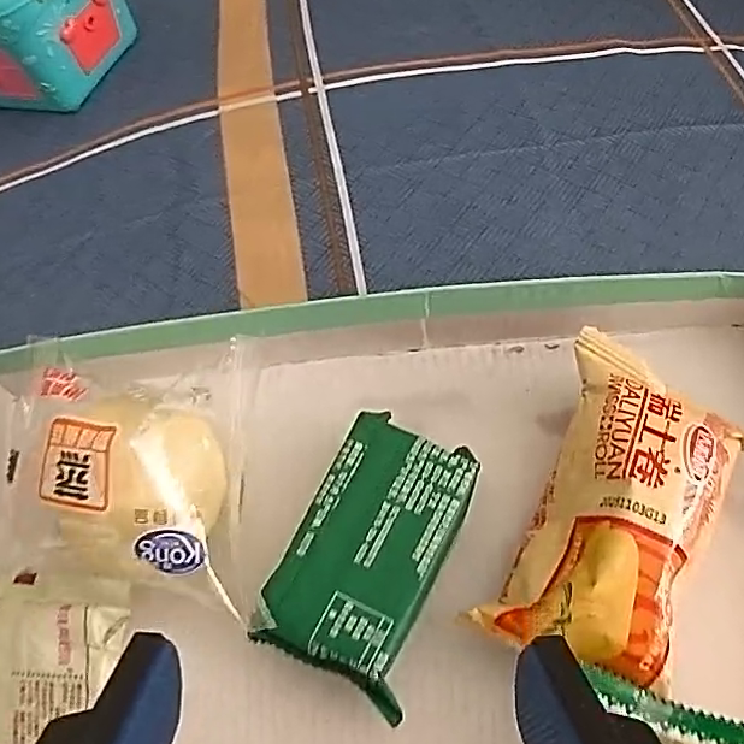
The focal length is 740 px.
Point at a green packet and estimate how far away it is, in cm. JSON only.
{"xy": [343, 596], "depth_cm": 20.1}
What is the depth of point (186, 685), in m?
0.22
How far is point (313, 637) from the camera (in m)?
0.20
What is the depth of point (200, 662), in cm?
22.7
